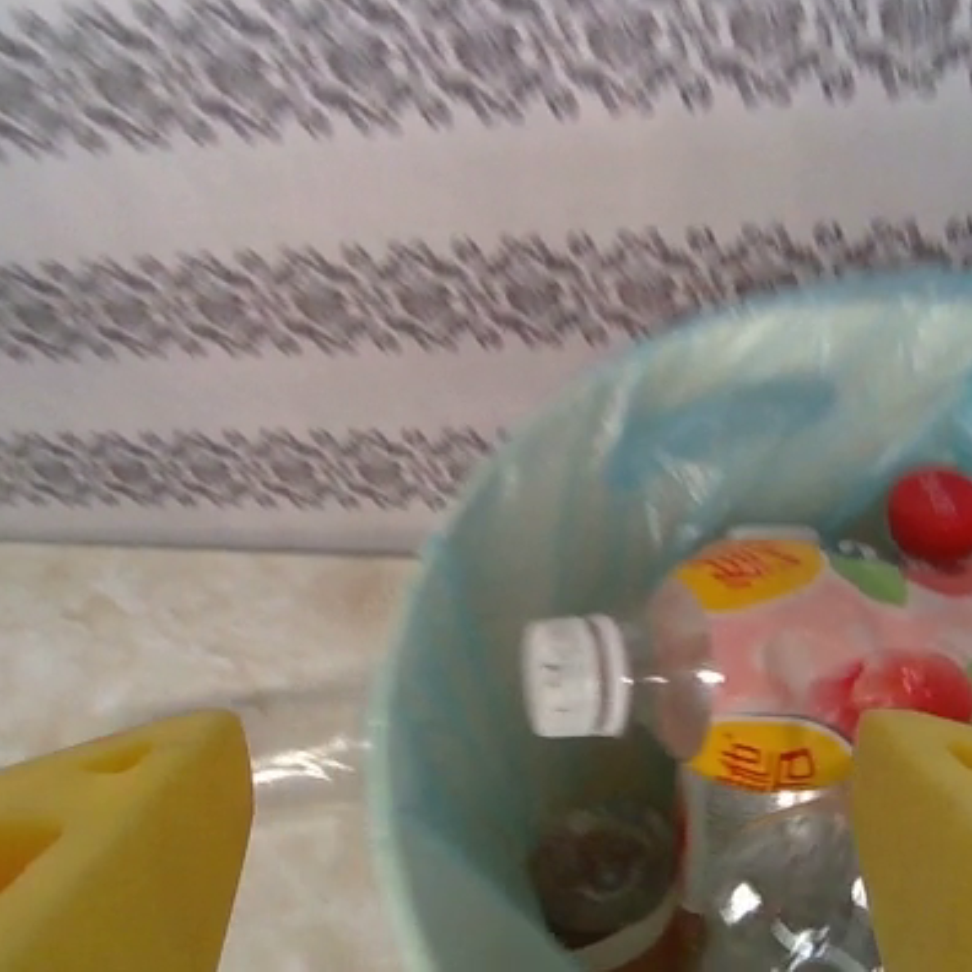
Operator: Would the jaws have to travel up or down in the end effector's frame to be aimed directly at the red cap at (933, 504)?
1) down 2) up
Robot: 1
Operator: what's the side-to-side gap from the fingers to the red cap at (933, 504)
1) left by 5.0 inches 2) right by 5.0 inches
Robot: 2
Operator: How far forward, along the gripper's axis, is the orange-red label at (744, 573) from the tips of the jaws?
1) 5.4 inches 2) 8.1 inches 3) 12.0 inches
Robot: 1
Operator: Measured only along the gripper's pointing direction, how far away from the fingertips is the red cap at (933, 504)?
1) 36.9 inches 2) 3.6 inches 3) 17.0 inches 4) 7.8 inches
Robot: 4
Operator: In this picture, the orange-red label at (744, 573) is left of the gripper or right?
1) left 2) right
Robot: 2
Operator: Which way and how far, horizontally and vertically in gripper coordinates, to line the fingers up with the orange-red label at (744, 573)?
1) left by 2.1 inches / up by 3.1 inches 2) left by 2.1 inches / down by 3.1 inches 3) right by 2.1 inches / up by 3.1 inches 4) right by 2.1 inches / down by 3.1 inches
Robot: 4
